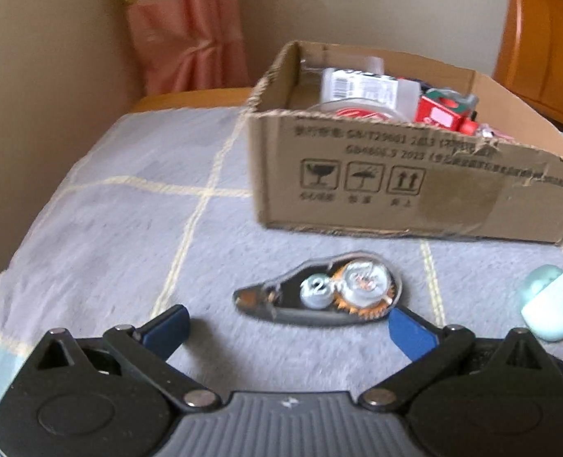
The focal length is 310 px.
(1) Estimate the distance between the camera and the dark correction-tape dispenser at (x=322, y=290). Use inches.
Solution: 5.8 in
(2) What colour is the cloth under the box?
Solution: The cloth is grey with pale yellowish lines.
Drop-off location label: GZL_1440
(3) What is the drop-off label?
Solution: GZL_1440
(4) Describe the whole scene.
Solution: A gripper with black parts and blue pads reaches over a surface covered by a grey cloth with pale lines. An open cardboard box holding assorted items stands at the back, with a dark correction-tape dispenser in front of it and a light teal object at the right edge. Behind are a plain wall, a pinkish-red curtain and some orange-brown wood.
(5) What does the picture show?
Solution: A dark correction-tape dispenser lies on a cloth-covered surface in front of an open cardboard box, with black gripper fingers at the bottom edge.
